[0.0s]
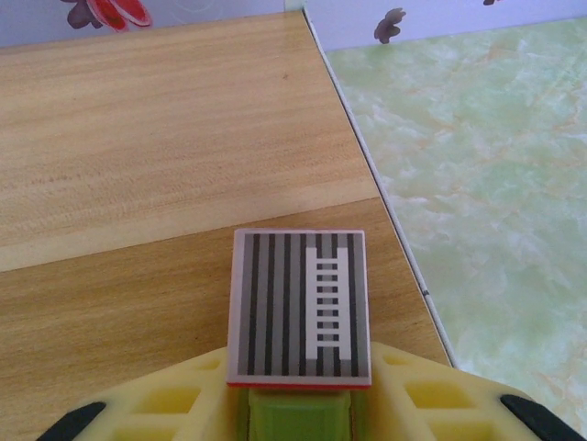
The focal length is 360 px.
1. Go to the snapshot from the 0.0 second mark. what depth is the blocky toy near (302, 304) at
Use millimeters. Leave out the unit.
67
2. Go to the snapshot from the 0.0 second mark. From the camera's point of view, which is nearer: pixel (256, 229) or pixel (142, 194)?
pixel (256, 229)
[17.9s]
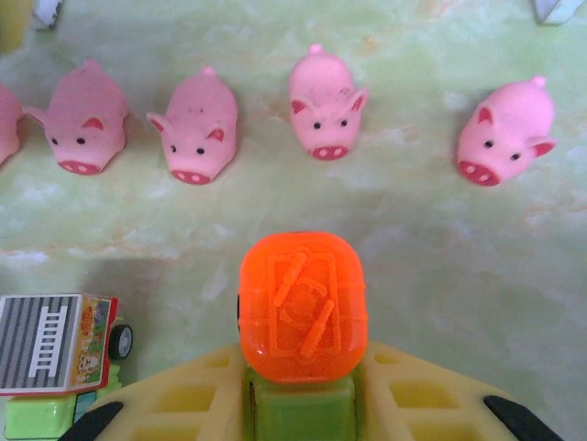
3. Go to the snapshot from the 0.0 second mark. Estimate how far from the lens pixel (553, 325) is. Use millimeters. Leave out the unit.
272
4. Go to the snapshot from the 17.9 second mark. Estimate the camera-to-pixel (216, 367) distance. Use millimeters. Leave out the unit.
77
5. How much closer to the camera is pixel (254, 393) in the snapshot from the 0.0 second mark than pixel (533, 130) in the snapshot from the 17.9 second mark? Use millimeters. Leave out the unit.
75
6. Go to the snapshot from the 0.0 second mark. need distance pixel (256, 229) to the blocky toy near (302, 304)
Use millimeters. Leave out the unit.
18
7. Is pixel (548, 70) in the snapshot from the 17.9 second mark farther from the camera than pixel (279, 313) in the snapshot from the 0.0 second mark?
yes
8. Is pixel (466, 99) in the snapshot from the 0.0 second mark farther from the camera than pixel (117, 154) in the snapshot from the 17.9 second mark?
yes
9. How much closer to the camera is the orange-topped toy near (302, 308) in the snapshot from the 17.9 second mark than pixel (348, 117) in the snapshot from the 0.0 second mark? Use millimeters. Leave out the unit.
86
